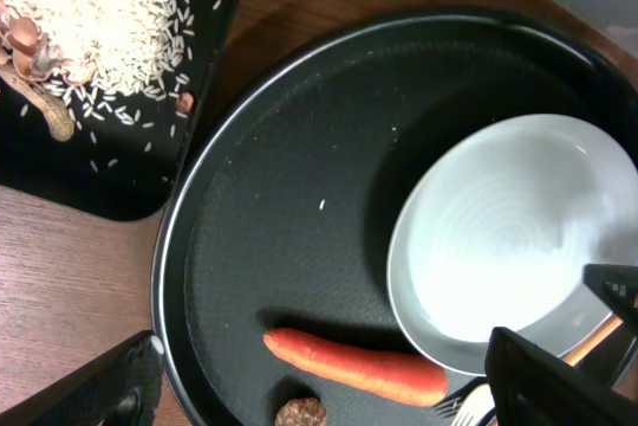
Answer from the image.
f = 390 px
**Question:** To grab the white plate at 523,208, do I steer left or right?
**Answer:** right

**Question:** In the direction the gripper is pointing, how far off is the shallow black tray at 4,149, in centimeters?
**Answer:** 12.9 centimeters

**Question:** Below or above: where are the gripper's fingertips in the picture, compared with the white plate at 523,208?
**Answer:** below

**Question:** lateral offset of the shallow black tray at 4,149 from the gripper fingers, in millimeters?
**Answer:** left: 175 millimeters

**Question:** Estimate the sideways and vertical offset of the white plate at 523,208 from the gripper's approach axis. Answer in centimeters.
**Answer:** right: 13.7 centimeters; down: 4.2 centimeters

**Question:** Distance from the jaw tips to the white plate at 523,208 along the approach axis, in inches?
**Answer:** 6.7 inches

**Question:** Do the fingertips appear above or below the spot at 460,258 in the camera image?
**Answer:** below

